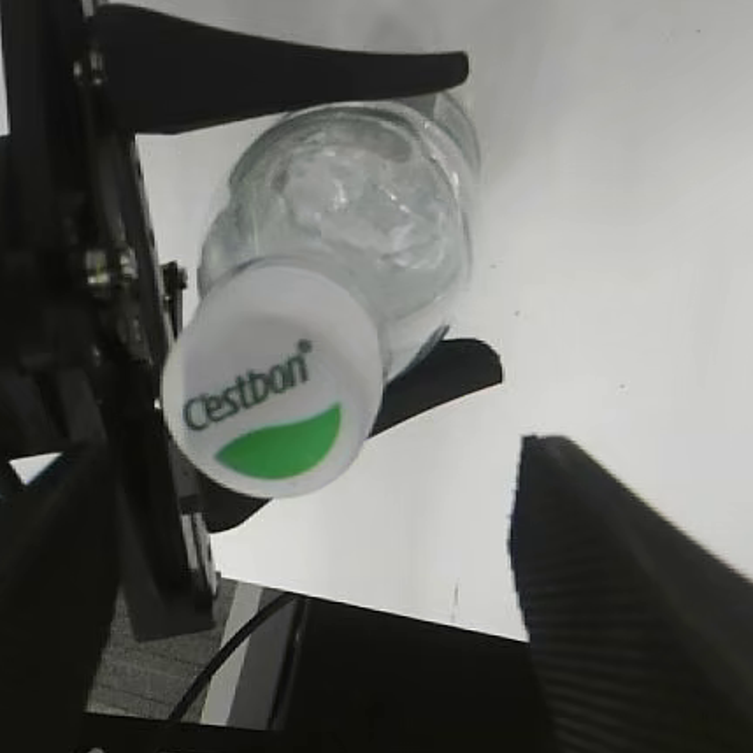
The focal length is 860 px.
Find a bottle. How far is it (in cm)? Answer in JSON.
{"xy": [357, 215], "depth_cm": 17.0}
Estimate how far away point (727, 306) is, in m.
0.272
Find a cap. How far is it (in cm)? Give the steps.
Pixel: (272, 402)
Edges: (217, 483), (335, 282)
Apparent size = √((335 − 217)² + (483 − 282)²) = 233 px
Real size ≈ 3.4 cm
Distance = focal length × real size / apparent size = 860 × 3.4 / 233 = 12.5 cm
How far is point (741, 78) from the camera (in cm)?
24.9
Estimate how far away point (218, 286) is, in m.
0.121
